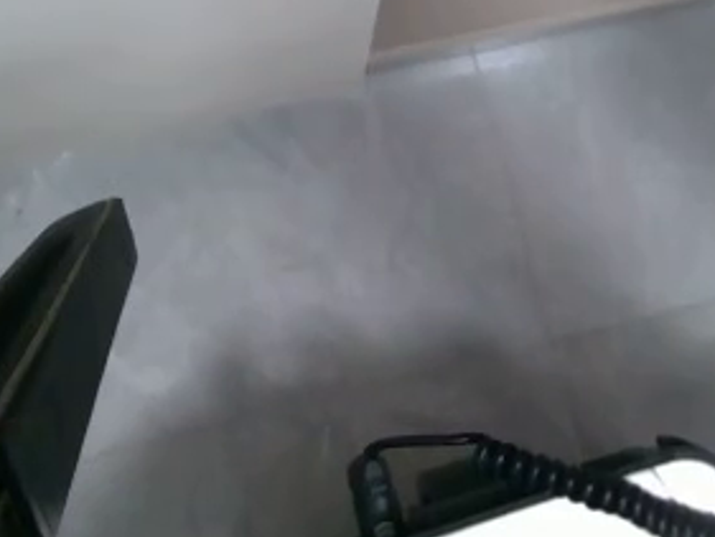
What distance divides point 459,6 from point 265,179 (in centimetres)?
22.0

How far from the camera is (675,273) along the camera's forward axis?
2.465ft

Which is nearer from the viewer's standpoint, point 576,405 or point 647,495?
point 647,495

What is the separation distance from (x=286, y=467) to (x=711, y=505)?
13.81 inches

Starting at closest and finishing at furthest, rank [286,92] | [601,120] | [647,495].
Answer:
[647,495] → [286,92] → [601,120]

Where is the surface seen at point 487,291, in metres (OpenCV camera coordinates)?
(0.115, 0.021, 0.734)

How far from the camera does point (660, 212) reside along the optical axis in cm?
75.9

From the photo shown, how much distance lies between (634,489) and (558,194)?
0.354m

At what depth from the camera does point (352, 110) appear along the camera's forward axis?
746 millimetres

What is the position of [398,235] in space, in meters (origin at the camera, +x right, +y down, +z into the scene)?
(0.036, -0.029, 0.733)

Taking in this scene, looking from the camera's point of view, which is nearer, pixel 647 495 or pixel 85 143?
pixel 647 495

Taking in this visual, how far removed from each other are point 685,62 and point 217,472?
0.574 metres

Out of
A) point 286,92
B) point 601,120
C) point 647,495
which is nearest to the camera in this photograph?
point 647,495

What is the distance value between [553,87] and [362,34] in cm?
29.8

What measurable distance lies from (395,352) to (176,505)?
22.1cm

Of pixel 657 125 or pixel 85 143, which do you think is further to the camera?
pixel 657 125

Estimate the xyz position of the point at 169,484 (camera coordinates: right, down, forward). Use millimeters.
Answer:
(-155, 178, 689)

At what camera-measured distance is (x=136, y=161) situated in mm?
718

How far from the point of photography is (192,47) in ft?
1.592

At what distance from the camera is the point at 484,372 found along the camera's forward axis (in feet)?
2.378

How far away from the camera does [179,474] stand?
69.0cm

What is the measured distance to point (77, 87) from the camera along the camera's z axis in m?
0.506

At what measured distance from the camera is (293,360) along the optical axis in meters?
0.710
